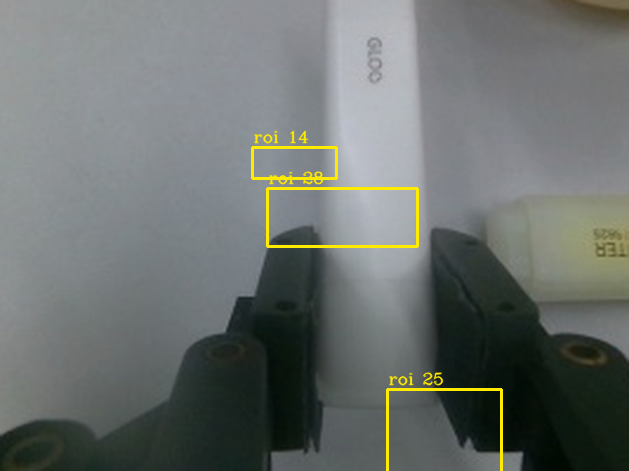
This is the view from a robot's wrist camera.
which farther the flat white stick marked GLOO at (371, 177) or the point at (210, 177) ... the point at (210, 177)
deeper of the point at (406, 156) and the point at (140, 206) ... the point at (140, 206)
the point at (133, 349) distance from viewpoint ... 13.1 cm
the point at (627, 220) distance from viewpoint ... 11.7 cm
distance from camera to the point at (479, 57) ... 14.0 cm
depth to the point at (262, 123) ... 14.0 cm
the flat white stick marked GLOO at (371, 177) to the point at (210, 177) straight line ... 6.6 cm
